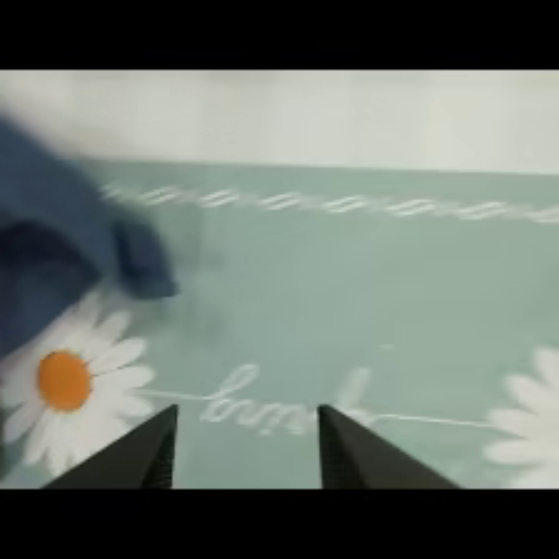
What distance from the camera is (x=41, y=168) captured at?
13.23 inches

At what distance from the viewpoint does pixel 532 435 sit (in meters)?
0.318

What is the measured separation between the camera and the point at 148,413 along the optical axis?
363 mm

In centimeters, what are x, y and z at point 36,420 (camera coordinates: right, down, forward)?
(-13.7, 7.3, 38.0)

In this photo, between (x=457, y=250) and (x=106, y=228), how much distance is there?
0.200m

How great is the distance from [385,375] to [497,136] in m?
0.141

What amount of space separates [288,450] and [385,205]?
15.6 cm

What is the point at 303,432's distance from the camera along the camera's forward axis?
0.345 meters

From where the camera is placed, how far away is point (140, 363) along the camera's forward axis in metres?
0.359

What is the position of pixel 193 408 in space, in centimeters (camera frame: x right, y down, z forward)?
(-3.1, 6.1, 35.7)

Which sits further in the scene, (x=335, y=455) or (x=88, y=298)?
(x=88, y=298)

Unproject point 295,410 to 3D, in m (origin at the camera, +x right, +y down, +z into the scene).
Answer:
(0.032, 0.060, 0.344)

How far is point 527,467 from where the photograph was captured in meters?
0.321

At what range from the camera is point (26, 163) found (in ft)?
1.100

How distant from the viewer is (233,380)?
0.349m

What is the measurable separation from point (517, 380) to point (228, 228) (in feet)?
0.599

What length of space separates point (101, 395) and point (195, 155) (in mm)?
162

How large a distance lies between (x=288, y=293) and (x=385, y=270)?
56 millimetres

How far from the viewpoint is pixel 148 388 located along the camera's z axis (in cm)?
36.1

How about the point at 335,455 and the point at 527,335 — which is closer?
the point at 335,455
